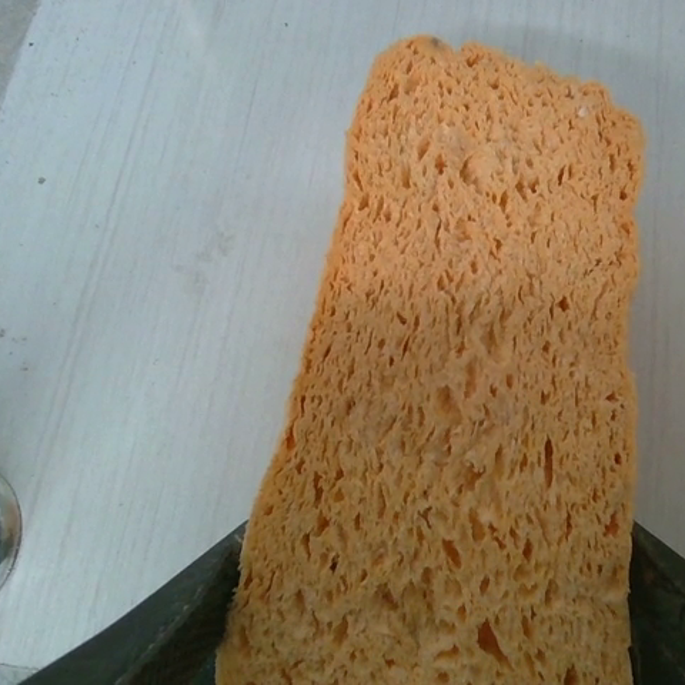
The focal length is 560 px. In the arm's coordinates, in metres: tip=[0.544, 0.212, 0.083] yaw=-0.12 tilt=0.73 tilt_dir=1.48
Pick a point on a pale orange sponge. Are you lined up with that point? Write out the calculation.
Pale orange sponge: pixel (478, 328)
Going straight down, the gripper lands at: (438, 547)
Error right in the picture ≈ 0.006 m
Error up in the picture ≈ 0.032 m
Picture right, in the arm's axes = (cos(yaw), sin(yaw)) = (cos(-0.12), sin(-0.12)) = (0.993, -0.120)
Picture up, in the arm's axes = (-sin(yaw), cos(yaw)) = (0.120, 0.993)
Move = error right × picture right + error up × picture up = 0.006 × (0.993, -0.120) + 0.032 × (0.120, 0.993) = (0.010, 0.031) m
Target = tip + move = (0.544, 0.212) + (0.010, 0.031) = (0.554, 0.243) m
Length of the move = √(0.010² + 0.031²) = 0.033 m
Lined up (within 0.02 m)? 0.033 ≥ 0.02, so no
